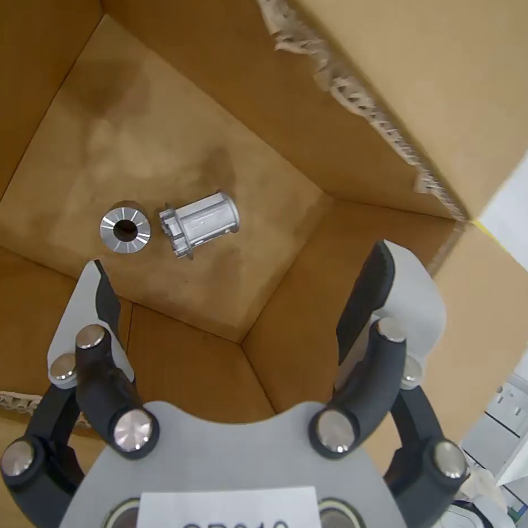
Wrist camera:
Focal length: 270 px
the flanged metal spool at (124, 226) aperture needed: 0.04 m
